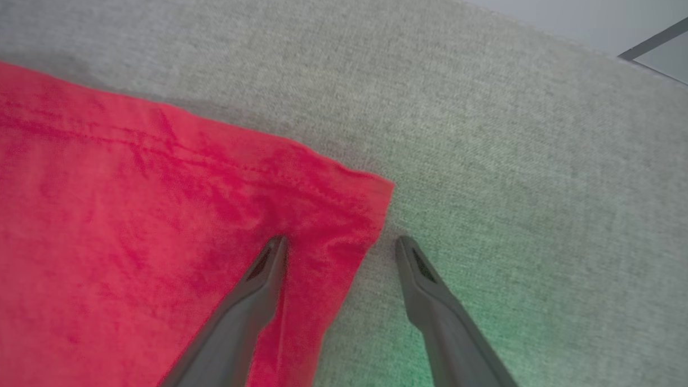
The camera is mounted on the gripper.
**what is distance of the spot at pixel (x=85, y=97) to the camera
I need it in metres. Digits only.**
0.112

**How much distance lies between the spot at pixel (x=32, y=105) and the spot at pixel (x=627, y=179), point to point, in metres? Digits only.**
0.262

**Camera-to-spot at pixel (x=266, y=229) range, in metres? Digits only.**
0.110

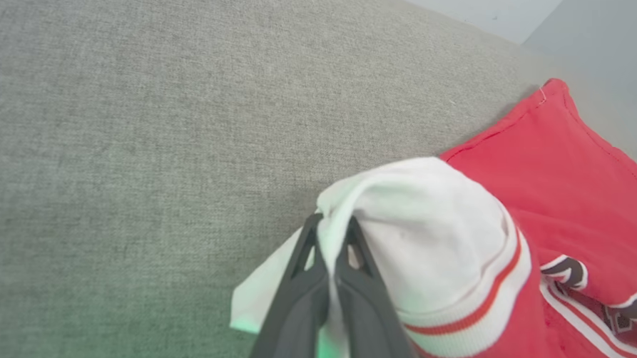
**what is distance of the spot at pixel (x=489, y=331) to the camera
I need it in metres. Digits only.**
0.102

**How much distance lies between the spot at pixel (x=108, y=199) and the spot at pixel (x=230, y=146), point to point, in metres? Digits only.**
0.053

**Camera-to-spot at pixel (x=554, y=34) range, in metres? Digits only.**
0.702

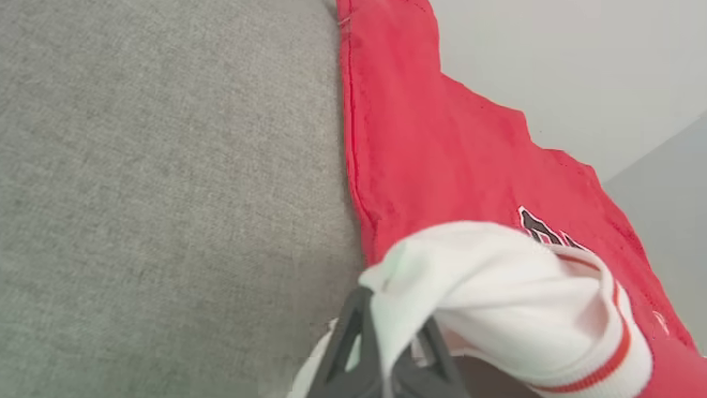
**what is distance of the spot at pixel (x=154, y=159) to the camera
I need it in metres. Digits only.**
0.186

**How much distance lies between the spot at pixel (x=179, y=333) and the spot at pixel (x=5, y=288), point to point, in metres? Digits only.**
0.045

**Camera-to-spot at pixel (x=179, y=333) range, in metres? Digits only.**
0.158

